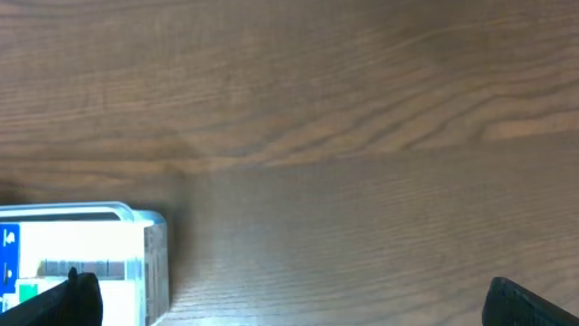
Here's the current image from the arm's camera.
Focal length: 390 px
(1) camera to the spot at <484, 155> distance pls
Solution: Around 15.0 in.
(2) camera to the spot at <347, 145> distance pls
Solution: Around 15.6 in.
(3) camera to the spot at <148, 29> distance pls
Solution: Around 17.1 in.
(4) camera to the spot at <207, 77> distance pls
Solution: Around 16.5 in.
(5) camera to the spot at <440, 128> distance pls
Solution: Around 15.3 in.
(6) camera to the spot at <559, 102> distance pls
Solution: Around 14.8 in.
